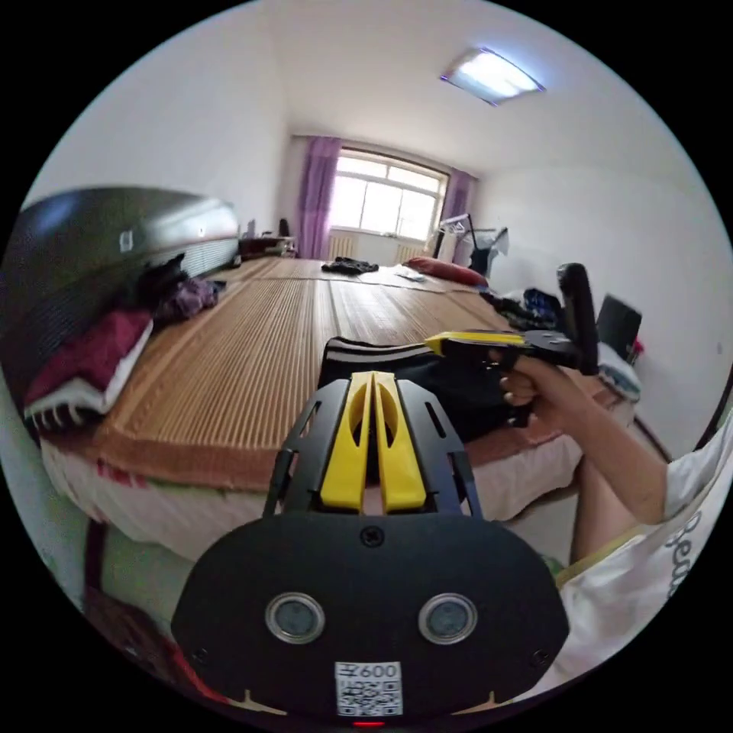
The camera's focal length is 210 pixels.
> Point x=179, y=415 — depth? Use feet. Return JSON.
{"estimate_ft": 1.1}
> Checking: how far is point x=492, y=203 from point x=179, y=415? Use feet. Return JSON.
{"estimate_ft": 22.0}
> Distance of point x=482, y=264 from the lens? Use feet. Return JSON.
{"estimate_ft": 12.1}
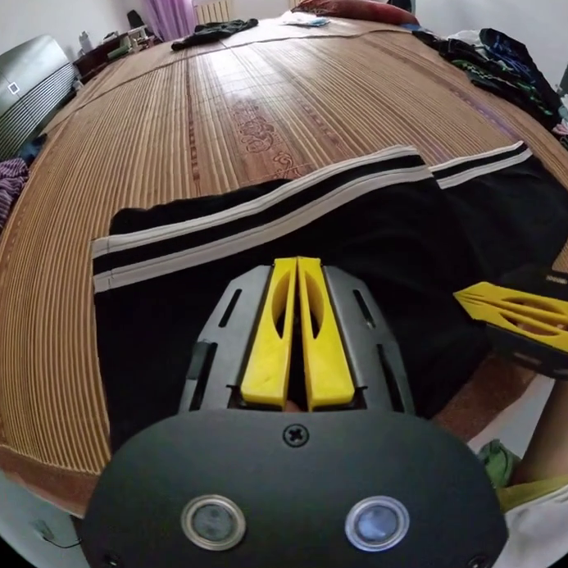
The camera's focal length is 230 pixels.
> Point x=170, y=355 — depth? Use feet. Return JSON.
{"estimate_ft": 0.7}
> Checking: how far is point x=130, y=365 from point x=129, y=283? Use feet. Return JSON.
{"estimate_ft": 0.3}
> Distance of point x=130, y=365 from the lens? Use feet. Return JSON.
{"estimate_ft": 0.7}
